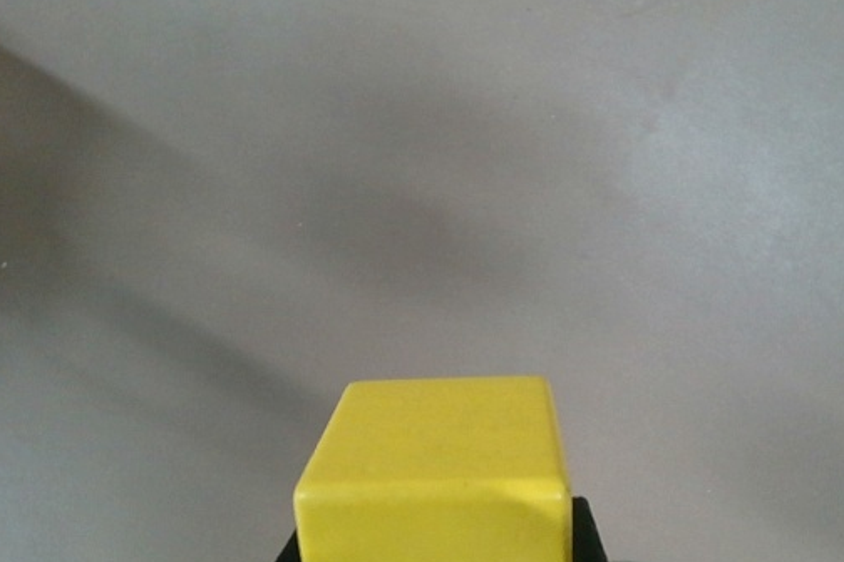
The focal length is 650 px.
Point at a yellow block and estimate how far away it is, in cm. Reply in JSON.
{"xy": [434, 494], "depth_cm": 11.7}
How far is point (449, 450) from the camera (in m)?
0.129
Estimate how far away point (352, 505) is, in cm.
11.8
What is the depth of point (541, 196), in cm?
37.1
